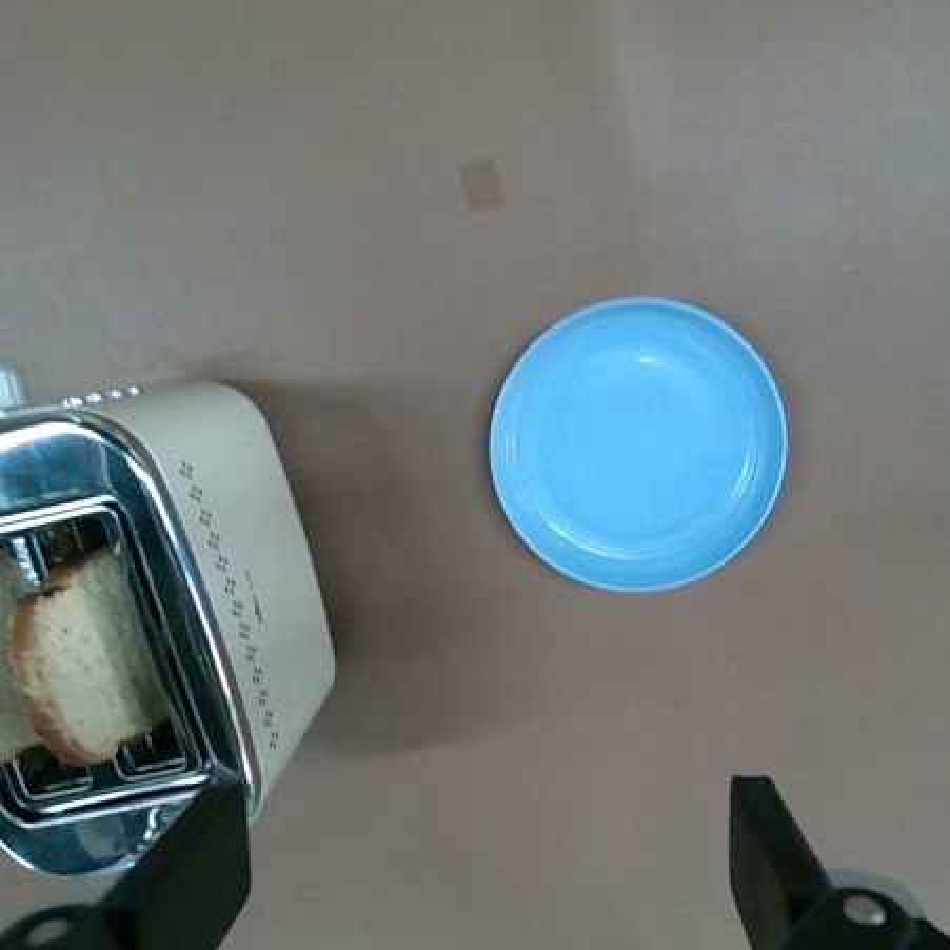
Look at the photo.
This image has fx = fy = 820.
the toaster @ (x=167, y=475) left/right from fingers	Left 17.8 centimeters.
TCP lateral offset to the slice @ (x=87, y=681)	Left 21.6 centimeters.
the blue plate @ (x=639, y=422) left-right offset from the fingertips	Right 7.3 centimeters.
approach-axis distance from the jaw tips to the blue plate @ (x=639, y=422)	40.1 centimeters.
fingertip plane to the slice @ (x=87, y=681)	23.1 centimeters.
tool-frame up/down offset to the toaster @ (x=167, y=475)	Up 4.8 centimeters.
